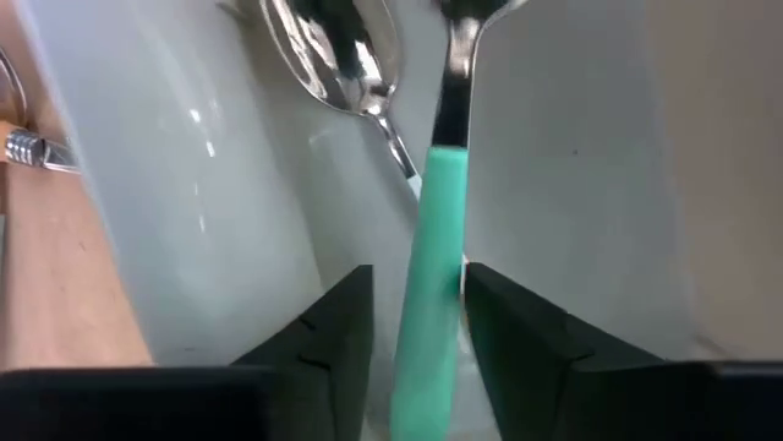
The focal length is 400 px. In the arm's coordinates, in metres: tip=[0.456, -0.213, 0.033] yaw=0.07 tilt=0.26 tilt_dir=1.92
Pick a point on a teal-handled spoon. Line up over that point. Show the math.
Teal-handled spoon: at (430, 233)
Where the gripper would land: (428, 286)
Error right in the image: about 0.000 m
Error up in the image: about 0.016 m
Image right, in the arm's axes = (cos(yaw), sin(yaw)) = (cos(0.07), sin(0.07)) = (0.998, 0.070)
Image up, in the arm's axes = (-sin(yaw), cos(yaw)) = (-0.070, 0.998)
Move = error right * image right + error up * image up = 0.000 * (0.998, 0.070) + 0.016 * (-0.070, 0.998) = (-0.001, 0.016) m
Goal = tip + move = (0.456, -0.213) + (-0.001, 0.016) = (0.455, -0.197) m
Length of the move = sqrt((-0.001)^2 + 0.016^2) = 0.016 m
Lined up before moving (within 0.02 m)? 0.016 < 0.02, so yes
